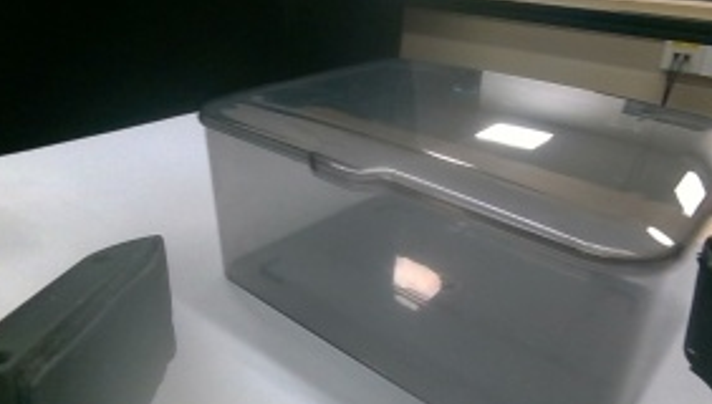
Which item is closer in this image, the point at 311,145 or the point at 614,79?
the point at 311,145

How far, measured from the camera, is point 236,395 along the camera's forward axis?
0.791ft

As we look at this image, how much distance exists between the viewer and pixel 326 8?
148.6cm

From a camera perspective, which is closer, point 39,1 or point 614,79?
point 39,1

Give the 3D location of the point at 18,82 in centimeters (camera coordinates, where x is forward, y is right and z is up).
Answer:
(111.8, -66.9, 23.8)

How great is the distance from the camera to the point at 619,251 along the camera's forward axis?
158 mm

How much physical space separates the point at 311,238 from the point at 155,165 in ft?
0.926

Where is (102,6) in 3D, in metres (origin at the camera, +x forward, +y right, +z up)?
(1.226, -0.552, 0.426)

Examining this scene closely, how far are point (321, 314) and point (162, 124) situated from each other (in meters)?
0.393

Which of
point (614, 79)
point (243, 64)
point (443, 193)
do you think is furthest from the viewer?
point (243, 64)

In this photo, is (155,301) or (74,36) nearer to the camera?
(155,301)

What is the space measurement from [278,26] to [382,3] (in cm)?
37.4

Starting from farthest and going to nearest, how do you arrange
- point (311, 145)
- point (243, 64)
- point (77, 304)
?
point (243, 64), point (311, 145), point (77, 304)

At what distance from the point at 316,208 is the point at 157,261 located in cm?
15.4

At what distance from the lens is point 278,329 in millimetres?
282

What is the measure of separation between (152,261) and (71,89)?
1293mm

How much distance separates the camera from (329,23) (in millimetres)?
1499

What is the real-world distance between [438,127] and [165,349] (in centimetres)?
18.4

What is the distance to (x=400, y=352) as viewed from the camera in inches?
9.25

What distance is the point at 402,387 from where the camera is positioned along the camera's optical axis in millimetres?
242

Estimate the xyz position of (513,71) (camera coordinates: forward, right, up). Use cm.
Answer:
(156.5, 45.3, 37.2)

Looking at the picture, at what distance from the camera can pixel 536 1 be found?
1.164 metres

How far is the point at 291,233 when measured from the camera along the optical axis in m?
0.261
